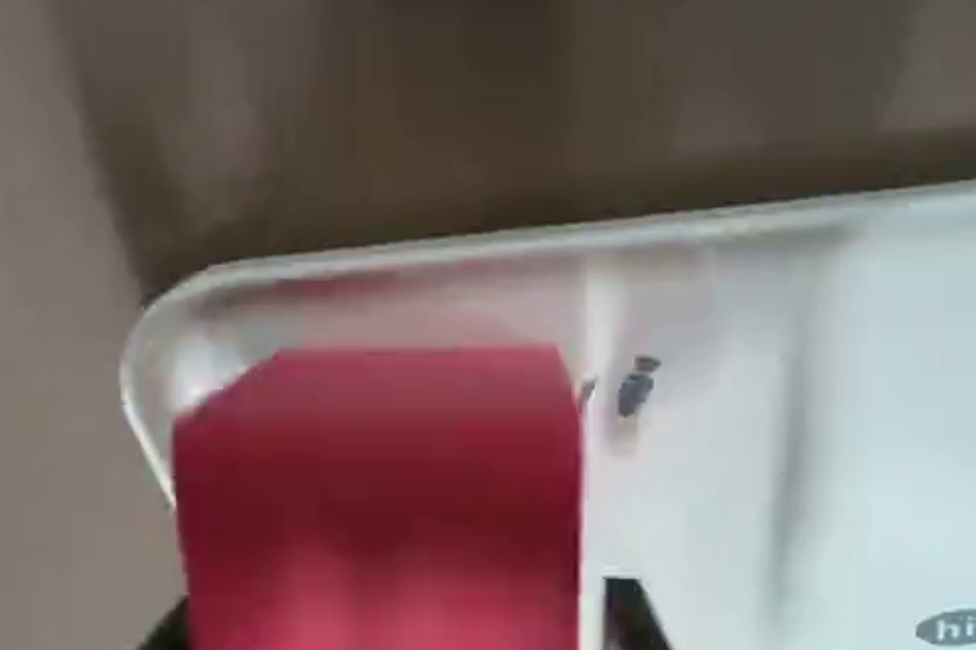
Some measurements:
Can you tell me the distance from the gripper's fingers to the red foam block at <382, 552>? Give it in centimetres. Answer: 5.1 centimetres.
